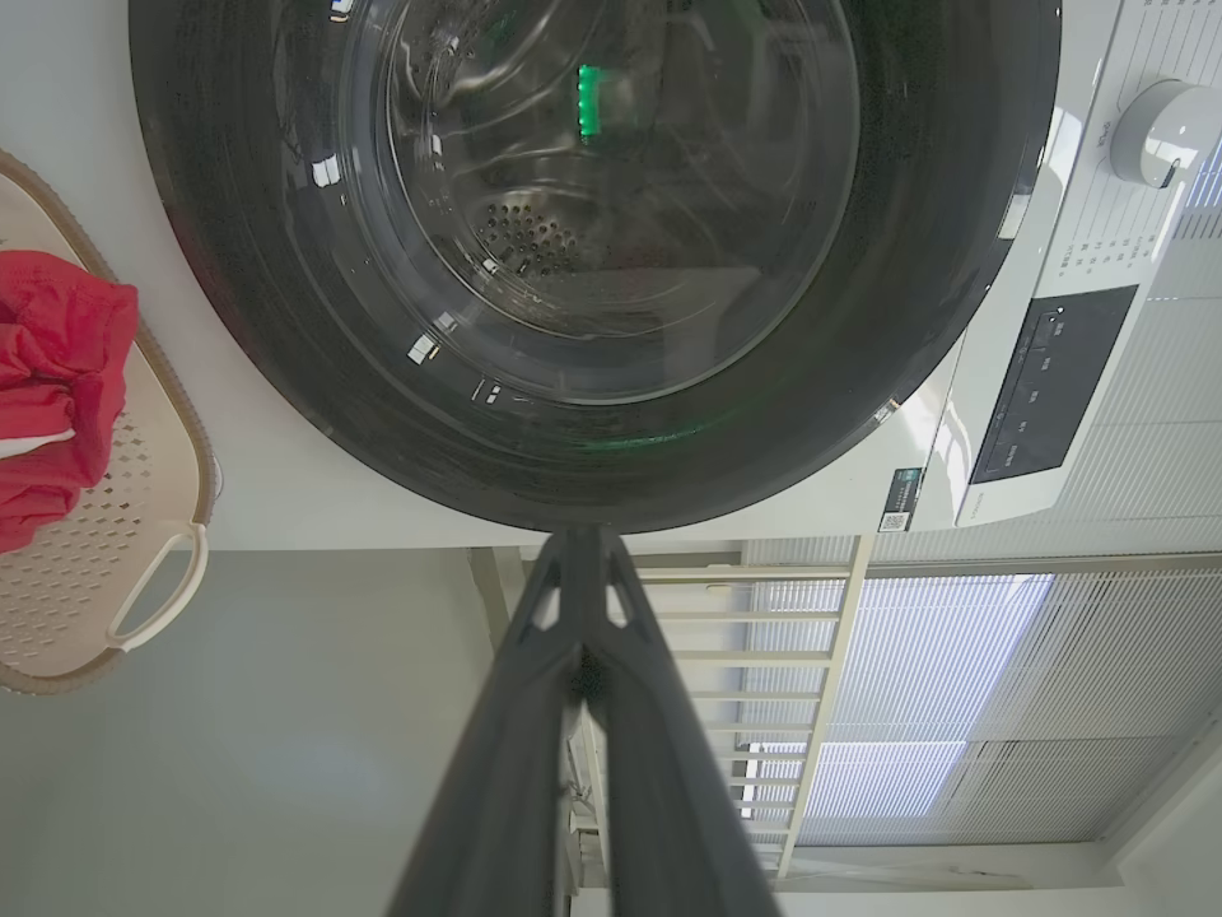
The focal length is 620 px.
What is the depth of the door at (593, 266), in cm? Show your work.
Real span ≈ 44.8 cm
Endpoints: (191, 266), (989, 266)
Span in the image = 989 − 191 = 798 px
Depth = focal length × real span / span in the image = 620 × 44.8 / 798 = 34.8 cm
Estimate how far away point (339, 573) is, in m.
0.960
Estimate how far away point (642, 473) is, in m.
0.427
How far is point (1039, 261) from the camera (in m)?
0.382
